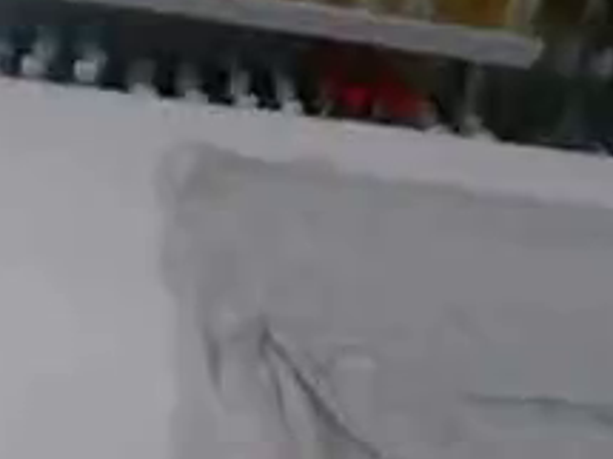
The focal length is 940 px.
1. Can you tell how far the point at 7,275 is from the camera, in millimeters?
334 millimeters.
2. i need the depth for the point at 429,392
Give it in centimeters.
29.7 centimeters.
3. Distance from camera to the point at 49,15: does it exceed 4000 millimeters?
No.
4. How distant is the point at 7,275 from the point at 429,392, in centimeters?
15.5 centimeters.
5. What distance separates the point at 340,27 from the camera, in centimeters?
130.5 centimeters.
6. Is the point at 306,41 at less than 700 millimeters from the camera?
No.
